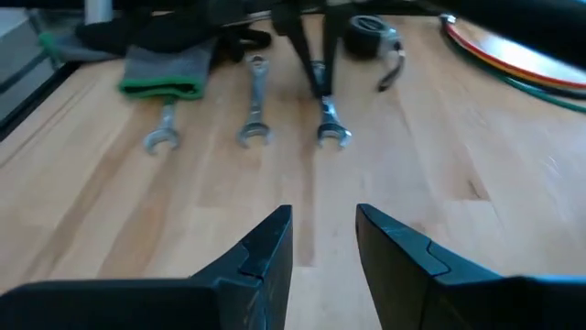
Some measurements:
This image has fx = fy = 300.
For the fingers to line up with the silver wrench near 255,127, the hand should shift 5.0cm left.
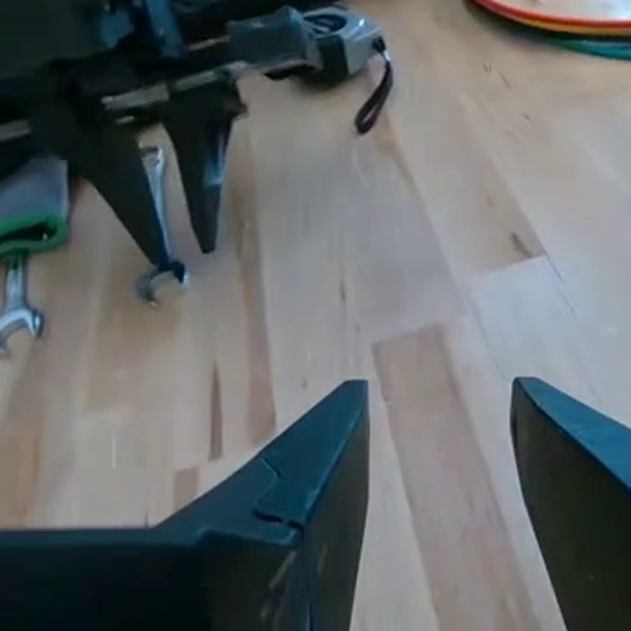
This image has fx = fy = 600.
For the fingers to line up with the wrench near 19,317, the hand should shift 20.4cm left.
